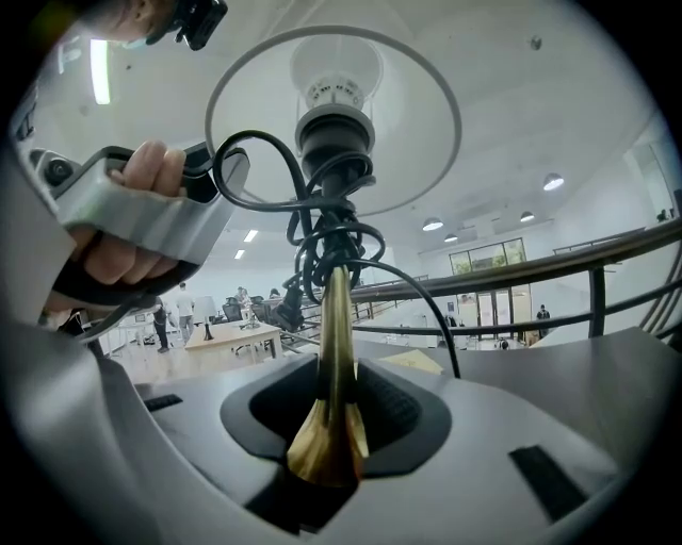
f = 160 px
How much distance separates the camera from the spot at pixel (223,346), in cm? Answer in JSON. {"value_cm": 98.7}
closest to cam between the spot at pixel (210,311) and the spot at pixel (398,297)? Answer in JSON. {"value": "spot at pixel (398,297)"}
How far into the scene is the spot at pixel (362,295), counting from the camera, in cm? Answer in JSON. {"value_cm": 88.8}
